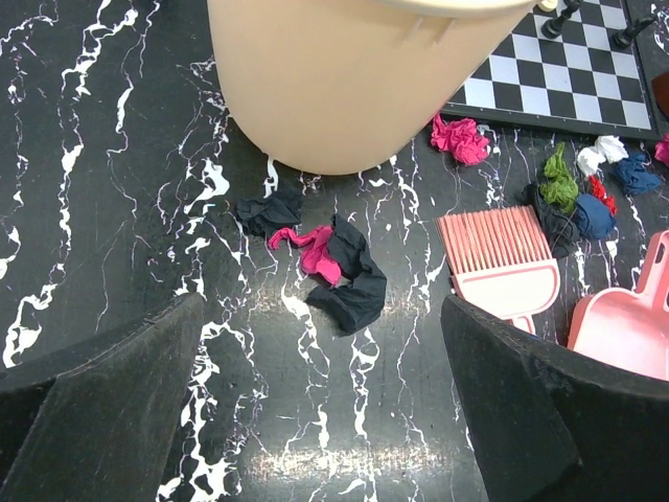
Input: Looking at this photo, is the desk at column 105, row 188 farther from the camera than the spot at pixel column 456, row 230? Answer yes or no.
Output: no
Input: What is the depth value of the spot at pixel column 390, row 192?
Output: 0.419 meters
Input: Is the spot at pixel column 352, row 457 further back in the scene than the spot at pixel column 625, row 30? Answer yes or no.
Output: no
